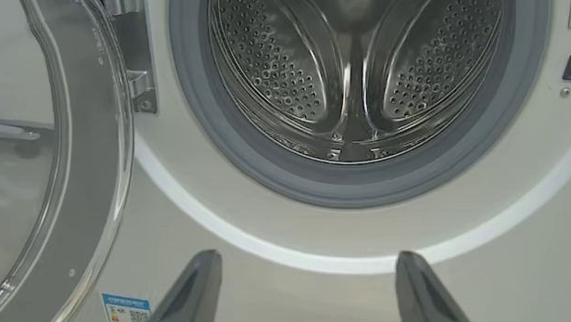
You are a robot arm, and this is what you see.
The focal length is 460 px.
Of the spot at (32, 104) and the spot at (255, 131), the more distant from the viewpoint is the spot at (255, 131).
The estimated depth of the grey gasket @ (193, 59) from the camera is 43.4 centimetres.
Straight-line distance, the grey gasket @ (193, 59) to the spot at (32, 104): 15.5 centimetres.
